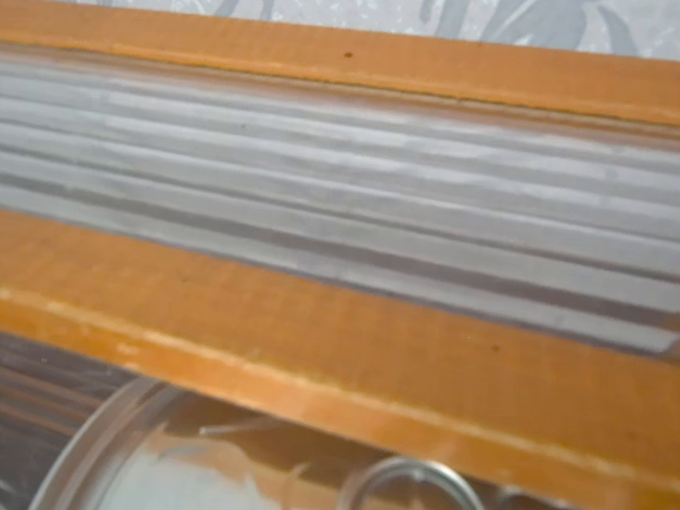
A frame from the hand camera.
closer to camera: the point at (x=173, y=147) or the point at (x=9, y=14)?

Comparing the point at (x=173, y=147) with the point at (x=9, y=14), the nearer to the camera is the point at (x=173, y=147).

The point at (x=115, y=329) to the point at (x=111, y=184), how far? Measure in cm.

The vector from the point at (x=115, y=329) to the point at (x=111, y=184) has a length of 4.5 cm.

camera to the point at (x=542, y=461) longer than camera to the point at (x=111, y=184)?

No.

How far from the point at (x=9, y=14) is the point at (x=173, y=147)? Measure in cm.

The actual distance between the point at (x=173, y=147) and the point at (x=9, y=14) is close to 9.3 cm.

How far apart, point to point, are the point at (x=525, y=196) and the point at (x=317, y=427)? Measure in cm.

The vector from the point at (x=525, y=196) to the point at (x=317, y=427) has a length of 6.1 cm.

is the point at (x=525, y=196) behind the point at (x=317, y=427) depth-wise

Yes.

I want to know how far the point at (x=115, y=329) is from the camera. Measure in cm.

From where the picture was taken, the point at (x=115, y=329) is about 8.0 cm away.

